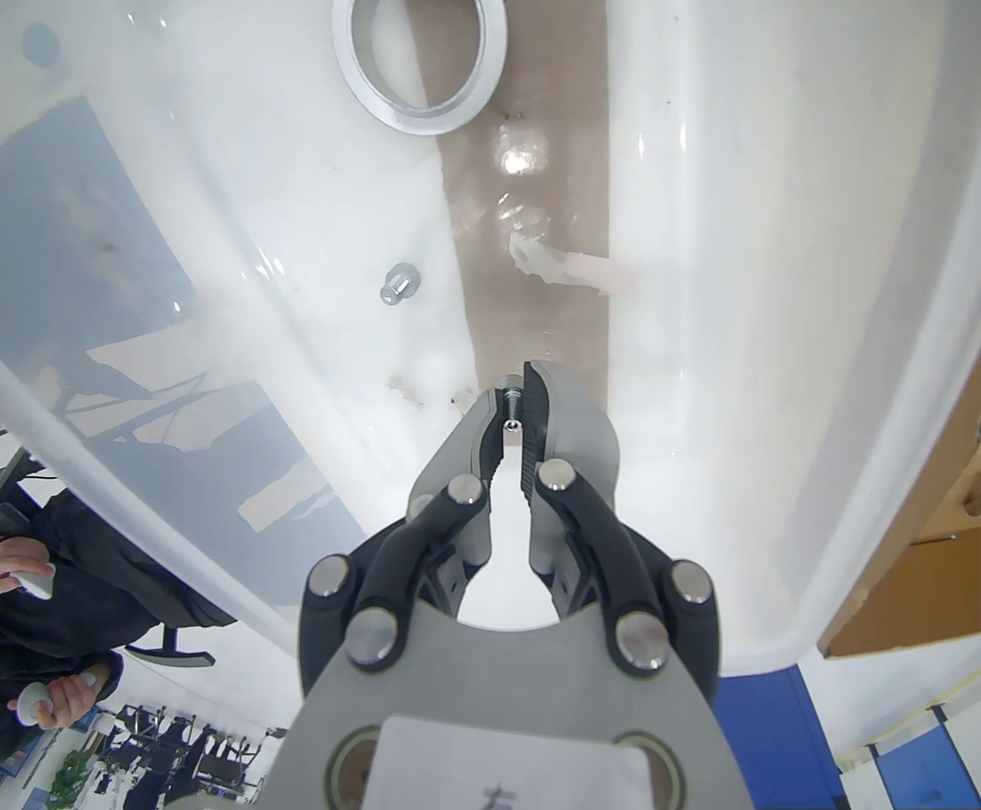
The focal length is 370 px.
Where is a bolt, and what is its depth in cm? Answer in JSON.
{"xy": [401, 285], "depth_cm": 14.4}
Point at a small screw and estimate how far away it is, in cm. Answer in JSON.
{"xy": [513, 408], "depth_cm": 12.5}
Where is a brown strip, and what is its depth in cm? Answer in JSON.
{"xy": [537, 191], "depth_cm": 13.2}
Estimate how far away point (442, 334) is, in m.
0.166
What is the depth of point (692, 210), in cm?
13.4
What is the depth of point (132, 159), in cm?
12.4
